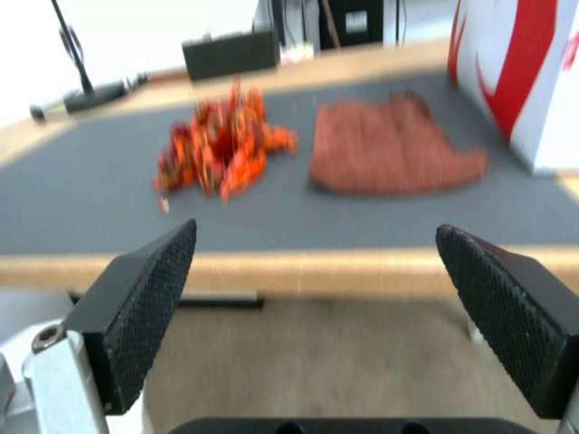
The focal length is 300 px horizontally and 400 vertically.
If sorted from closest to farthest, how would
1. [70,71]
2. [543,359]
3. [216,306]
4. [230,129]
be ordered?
[543,359] < [230,129] < [70,71] < [216,306]

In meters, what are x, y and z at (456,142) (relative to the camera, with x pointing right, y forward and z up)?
(0.188, 0.328, 0.064)

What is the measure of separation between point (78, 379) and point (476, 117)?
16.82 inches

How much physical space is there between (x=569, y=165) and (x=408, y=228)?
5.67 inches

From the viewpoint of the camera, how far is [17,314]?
114.9 cm

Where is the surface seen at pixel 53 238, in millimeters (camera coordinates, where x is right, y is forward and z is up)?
(-258, 320, -16)

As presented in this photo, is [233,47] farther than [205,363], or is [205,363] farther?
[205,363]

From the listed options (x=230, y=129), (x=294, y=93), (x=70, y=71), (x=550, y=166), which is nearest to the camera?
(x=550, y=166)

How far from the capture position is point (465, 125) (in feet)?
1.165

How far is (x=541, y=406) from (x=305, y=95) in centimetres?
50.5

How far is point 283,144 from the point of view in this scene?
14.45 inches

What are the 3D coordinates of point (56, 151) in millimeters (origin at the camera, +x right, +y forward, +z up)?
(-432, 544, 93)

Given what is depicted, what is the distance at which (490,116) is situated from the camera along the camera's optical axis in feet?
1.117

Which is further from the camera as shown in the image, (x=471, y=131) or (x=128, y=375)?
(x=471, y=131)

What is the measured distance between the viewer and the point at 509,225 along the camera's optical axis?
223mm

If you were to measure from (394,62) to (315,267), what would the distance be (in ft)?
1.633

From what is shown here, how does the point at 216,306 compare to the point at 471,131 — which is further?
the point at 216,306

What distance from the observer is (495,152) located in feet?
0.977

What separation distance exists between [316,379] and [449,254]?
0.974 metres

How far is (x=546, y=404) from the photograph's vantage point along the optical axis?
0.241 feet

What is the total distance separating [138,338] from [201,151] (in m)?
0.269

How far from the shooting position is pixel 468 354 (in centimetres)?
96.3

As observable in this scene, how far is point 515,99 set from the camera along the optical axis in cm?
27.2
